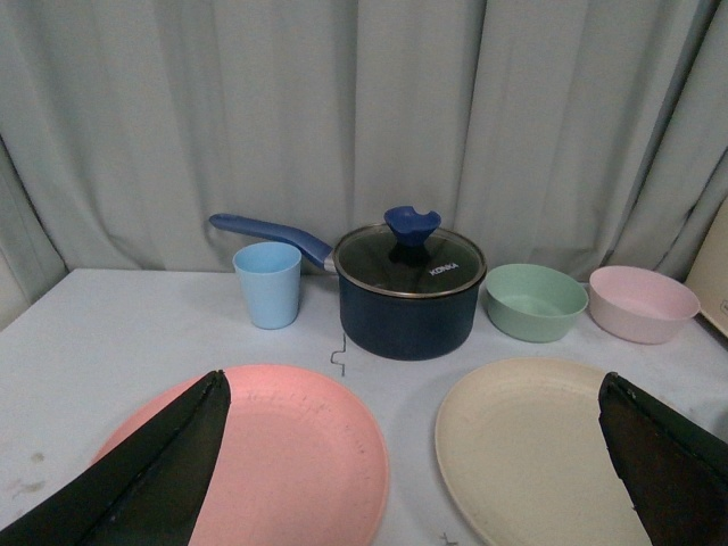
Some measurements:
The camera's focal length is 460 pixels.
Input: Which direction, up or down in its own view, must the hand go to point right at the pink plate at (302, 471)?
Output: down
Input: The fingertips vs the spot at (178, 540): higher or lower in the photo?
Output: higher
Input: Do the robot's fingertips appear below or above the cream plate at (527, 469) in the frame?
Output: above
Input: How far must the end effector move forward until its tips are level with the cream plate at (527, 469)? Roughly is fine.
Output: 17 centimeters
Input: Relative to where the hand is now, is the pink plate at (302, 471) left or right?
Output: left
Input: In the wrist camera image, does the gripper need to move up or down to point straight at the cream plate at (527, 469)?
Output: down
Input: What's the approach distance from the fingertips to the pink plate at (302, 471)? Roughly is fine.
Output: 17 centimeters
